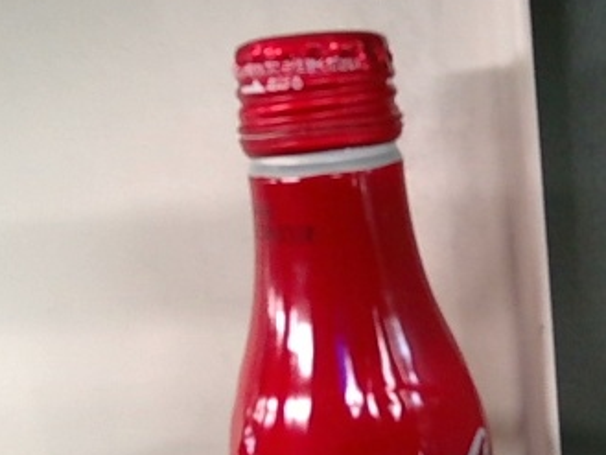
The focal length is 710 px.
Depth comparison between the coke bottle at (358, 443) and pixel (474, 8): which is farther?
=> pixel (474, 8)
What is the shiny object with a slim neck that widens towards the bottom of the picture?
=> A bottle
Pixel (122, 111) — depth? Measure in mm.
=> 210
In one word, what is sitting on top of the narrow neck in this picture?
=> Cap
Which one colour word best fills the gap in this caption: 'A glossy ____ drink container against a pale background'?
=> Red
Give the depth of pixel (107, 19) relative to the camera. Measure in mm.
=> 208
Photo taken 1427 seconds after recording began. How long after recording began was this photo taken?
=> 1427 seconds
